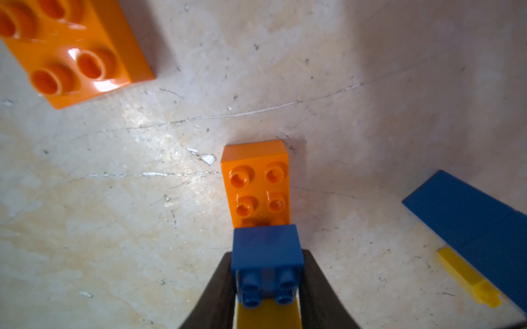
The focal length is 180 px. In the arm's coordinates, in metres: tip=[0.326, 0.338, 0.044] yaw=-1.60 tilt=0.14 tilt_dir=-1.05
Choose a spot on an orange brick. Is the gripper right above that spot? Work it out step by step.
Orange brick: at (255, 163)
Going straight down, the gripper lands at: (266, 266)
Error right in the picture: about -0.004 m
Error up in the picture: about 0.050 m
Picture right, in the arm's axes = (cos(yaw), sin(yaw)) = (cos(-1.60), sin(-1.60)) = (-0.029, -1.000)
Picture up, in the arm's axes = (-sin(yaw), cos(yaw)) = (1.000, -0.029)
Move = error right * picture right + error up * picture up = -0.004 * (-0.029, -1.000) + 0.050 * (1.000, -0.029) = (0.050, 0.003) m
New position = tip + move = (0.326, 0.338) + (0.050, 0.003) = (0.376, 0.341) m
Distance to move = sqrt(0.050^2 + 0.003^2) = 0.050 m
Lined up (within 0.02 m)? 0.050 >= 0.02, so no
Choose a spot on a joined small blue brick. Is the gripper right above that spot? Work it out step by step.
Joined small blue brick: at (268, 257)
Going straight down, the gripper lands at: (266, 266)
Error right in the picture: about 0.000 m
Error up in the picture: about 0.017 m
Picture right, in the arm's axes = (cos(yaw), sin(yaw)) = (cos(-1.60), sin(-1.60)) = (-0.029, -1.000)
Picture up, in the arm's axes = (-sin(yaw), cos(yaw)) = (1.000, -0.029)
Move = error right * picture right + error up * picture up = 0.000 * (-0.029, -1.000) + 0.017 * (1.000, -0.029) = (0.017, 0.000) m
New position = tip + move = (0.326, 0.338) + (0.017, 0.000) = (0.343, 0.338) m
Distance to move = sqrt(0.017^2 + 0.000^2) = 0.017 m
Lined up (within 0.02 m)? 0.017 < 0.02, so yes
